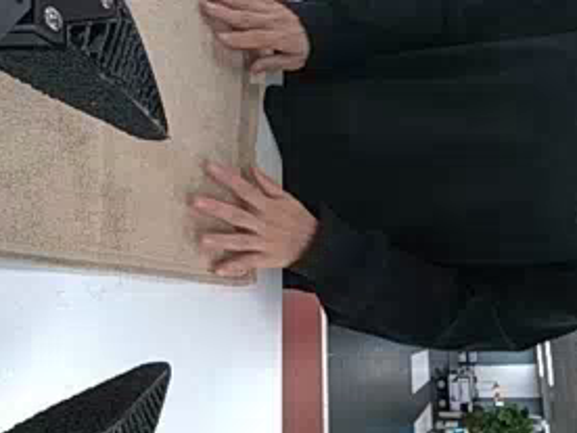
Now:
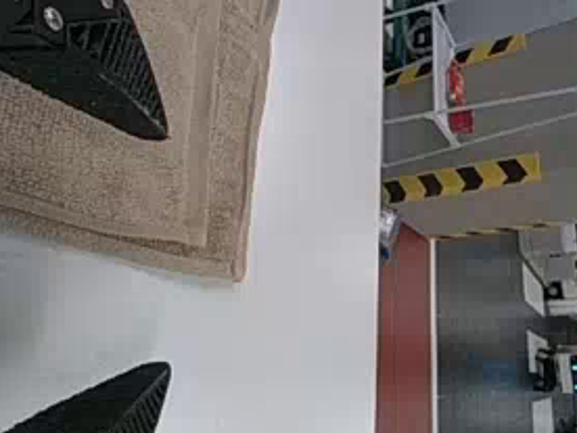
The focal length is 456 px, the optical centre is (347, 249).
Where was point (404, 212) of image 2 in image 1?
hidden
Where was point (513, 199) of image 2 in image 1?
hidden
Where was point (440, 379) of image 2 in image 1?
[329, 339]
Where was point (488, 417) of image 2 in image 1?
[372, 370]
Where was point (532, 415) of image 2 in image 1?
[410, 365]
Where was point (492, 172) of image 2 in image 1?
hidden
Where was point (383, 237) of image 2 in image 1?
hidden
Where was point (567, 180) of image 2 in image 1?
hidden
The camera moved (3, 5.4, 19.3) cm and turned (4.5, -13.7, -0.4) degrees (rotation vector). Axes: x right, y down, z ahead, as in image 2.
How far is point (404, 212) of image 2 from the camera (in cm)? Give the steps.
In image 1: hidden, so can't triangulate
Depth by eye ≈ 246.5 cm
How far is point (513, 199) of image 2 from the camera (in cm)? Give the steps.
In image 1: hidden, so can't triangulate
Depth by eye ≈ 224.1 cm
